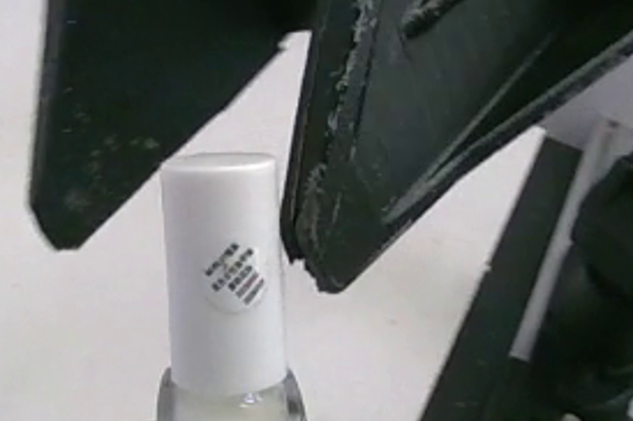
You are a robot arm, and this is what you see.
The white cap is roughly 1.5 centimetres across.
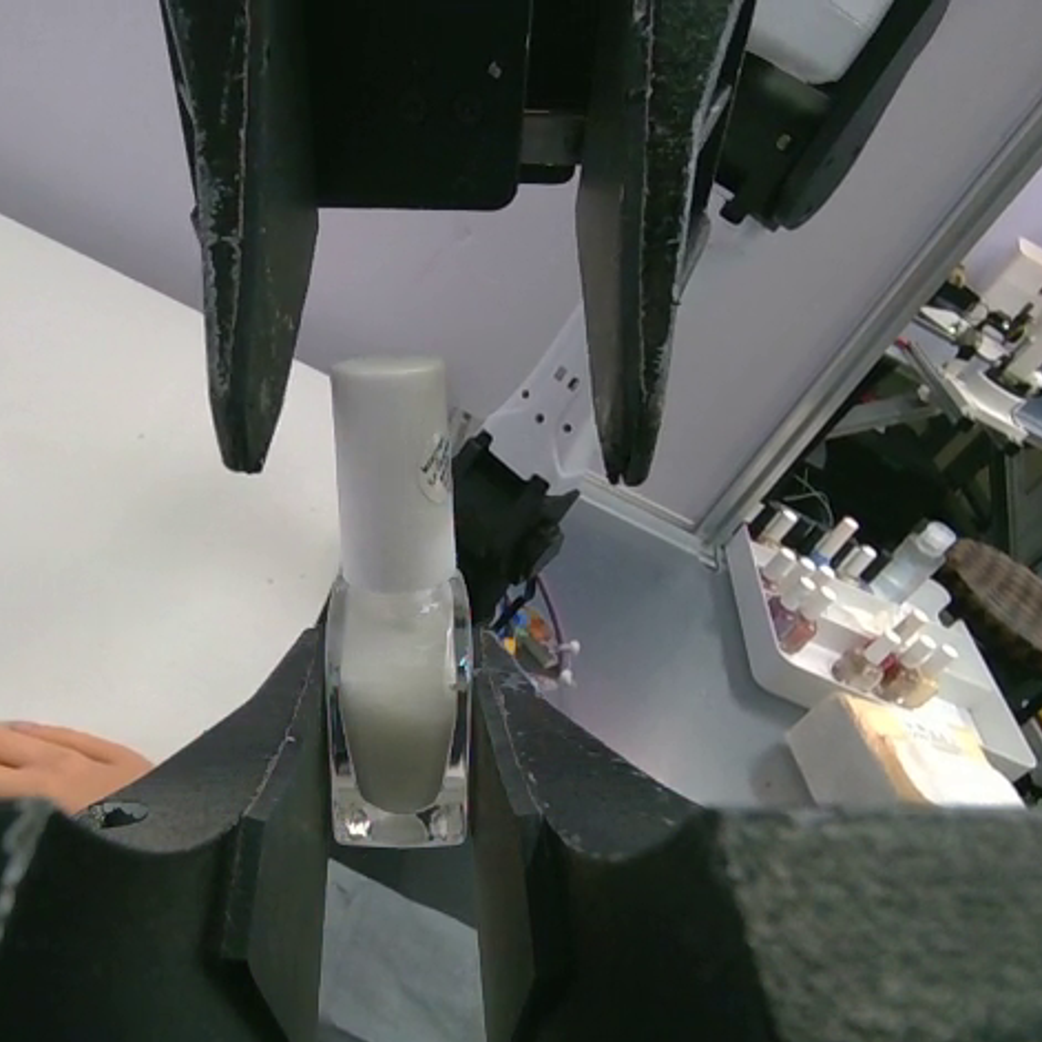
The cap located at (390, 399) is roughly 1.5 centimetres across.
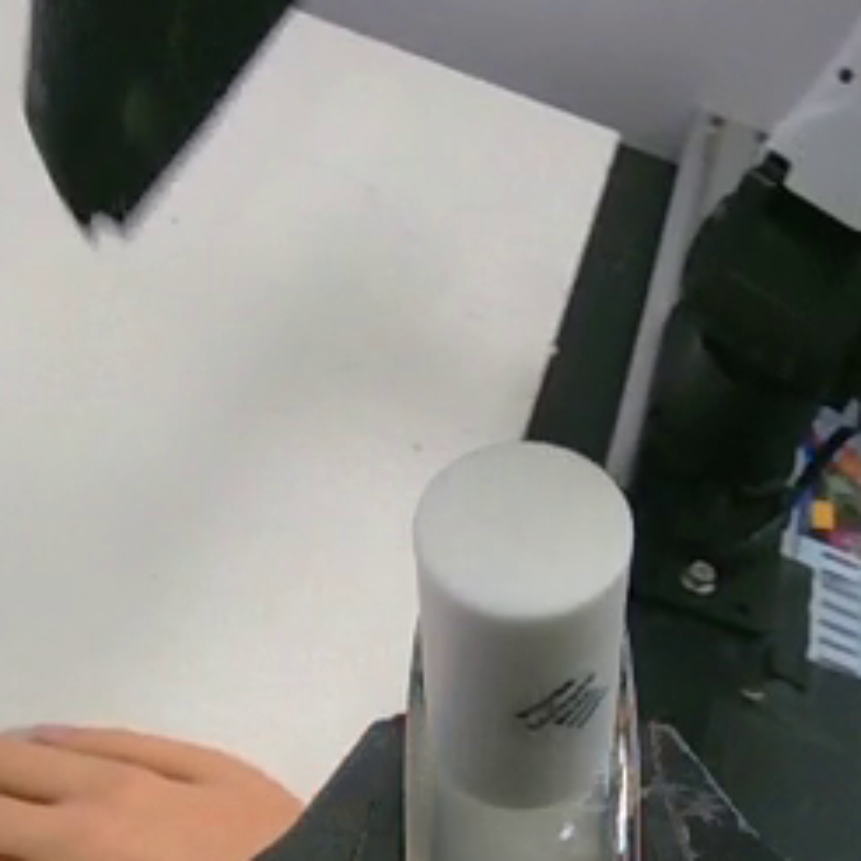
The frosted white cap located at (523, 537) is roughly 1.5 centimetres across.
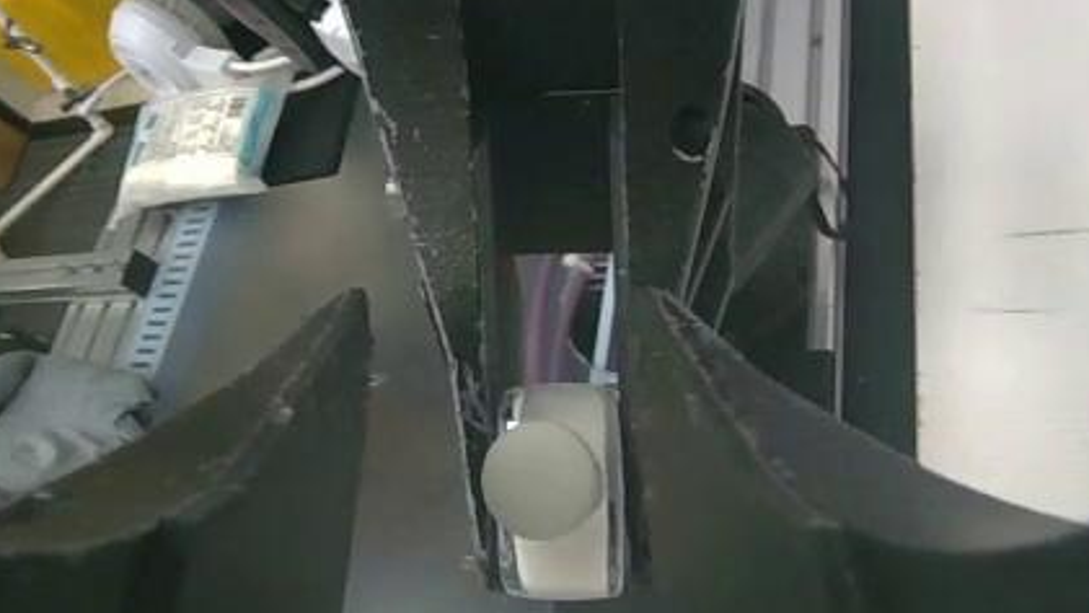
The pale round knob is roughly 1.5 centimetres across.
